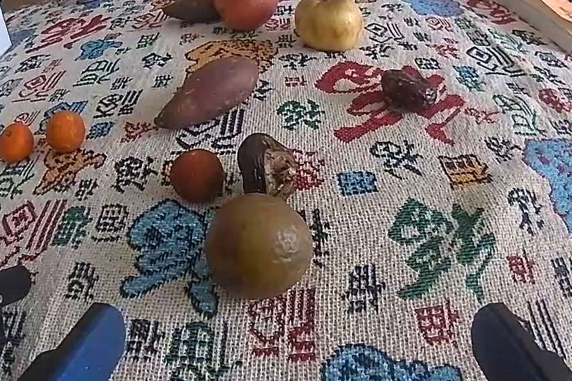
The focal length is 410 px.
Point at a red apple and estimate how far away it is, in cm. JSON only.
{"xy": [244, 0], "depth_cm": 39.6}
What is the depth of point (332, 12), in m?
0.355
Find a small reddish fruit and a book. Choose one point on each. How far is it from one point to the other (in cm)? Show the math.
Small reddish fruit: pixel (197, 176), depth ≈ 22.9 cm
Book: pixel (565, 22), depth ≈ 42.0 cm
Difference across the image ≈ 45.9 cm
Depth difference = 42.0 - 22.9 = 19.1 cm
Straight-line distance = √(difference across the image² + depth difference²) = √(45.9² + 19.1²) = 49.7 cm
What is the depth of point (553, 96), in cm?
32.8
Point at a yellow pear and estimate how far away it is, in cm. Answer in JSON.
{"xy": [329, 20], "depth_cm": 35.6}
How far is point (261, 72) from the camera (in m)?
0.360
